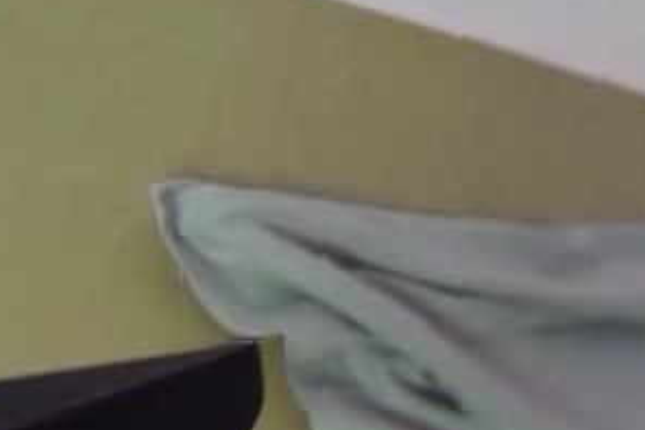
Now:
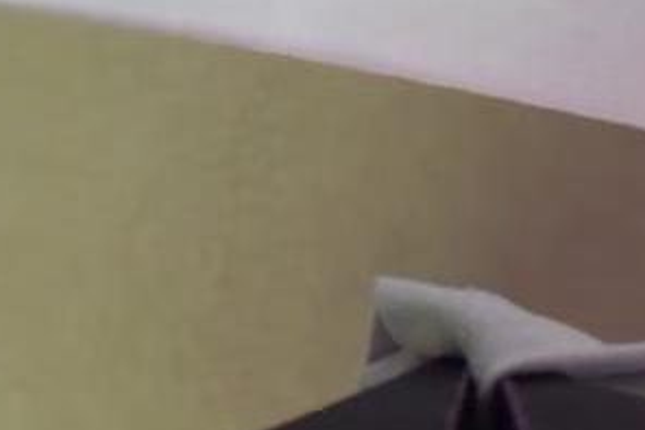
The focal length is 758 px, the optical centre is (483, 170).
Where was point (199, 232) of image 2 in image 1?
[275, 64]
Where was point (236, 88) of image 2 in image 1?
[288, 6]
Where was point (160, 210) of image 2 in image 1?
[256, 53]
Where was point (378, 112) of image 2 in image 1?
[355, 24]
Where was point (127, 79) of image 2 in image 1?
out of view
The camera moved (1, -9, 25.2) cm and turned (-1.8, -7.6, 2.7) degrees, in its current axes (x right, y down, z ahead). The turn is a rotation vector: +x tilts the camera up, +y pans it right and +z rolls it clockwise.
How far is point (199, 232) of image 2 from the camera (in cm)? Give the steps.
In image 1: (275, 64)
Lens distortion: too large to triangulate
Depth by eye ~ 19.9 cm
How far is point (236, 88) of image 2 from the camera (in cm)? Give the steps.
In image 1: (288, 6)
Lens distortion: too large to triangulate
Depth by eye ~ 23.0 cm
